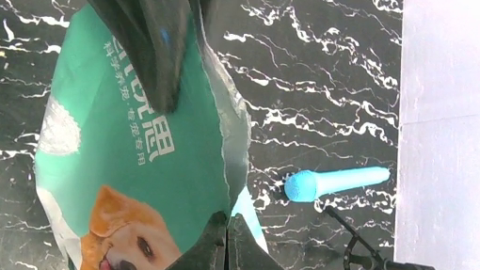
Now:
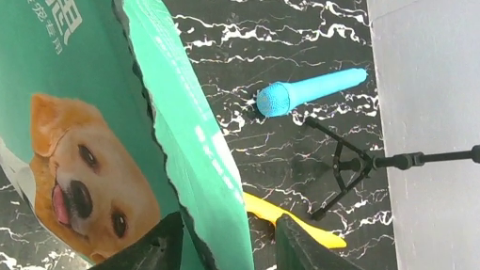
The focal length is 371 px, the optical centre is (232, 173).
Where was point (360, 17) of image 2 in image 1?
[391, 119]
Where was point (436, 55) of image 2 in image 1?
[457, 172]
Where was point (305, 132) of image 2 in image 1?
[323, 219]
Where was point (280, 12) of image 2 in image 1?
[321, 105]
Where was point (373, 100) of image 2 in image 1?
[391, 198]
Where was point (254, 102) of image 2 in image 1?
[282, 184]
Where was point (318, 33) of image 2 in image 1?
[351, 129]
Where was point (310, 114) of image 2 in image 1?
[330, 203]
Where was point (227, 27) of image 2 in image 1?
[271, 112]
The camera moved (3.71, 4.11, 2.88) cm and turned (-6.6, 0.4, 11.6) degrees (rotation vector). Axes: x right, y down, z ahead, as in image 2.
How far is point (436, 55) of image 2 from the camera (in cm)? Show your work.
Same point in image 1: (457, 172)
Lens distortion: small
Corrected for the turn = (457, 172) rotated by (6.6, -0.4, -11.6) degrees = (447, 84)
Parallax in y = 84 - 55 = 29 px
Pixels from centre = 84 - 173 = -89 px
Depth = (focal length * move down - pixels from centre * move ahead) / parallax = (371 * 4.11 - (-89) * 2.88) / 29 = (1524.81 - (-256.32)) / 29 = 1781.13 / 29 = 61.4 cm
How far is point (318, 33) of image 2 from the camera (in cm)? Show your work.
Same point in image 1: (351, 129)
Lens distortion: small
Corrected for the turn = (351, 129) rotated by (6.6, -0.4, -11.6) degrees = (335, 62)
Parallax in y = 62 - 33 = 29 px
Pixels from centre = 62 - 173 = -111 px
Depth = (focal length * move down - pixels from centre * move ahead) / parallax = (371 * 4.11 - (-111) * 2.88) / 29 = (1524.81 - (-319.68)) / 29 = 1844.49 / 29 = 63.6 cm
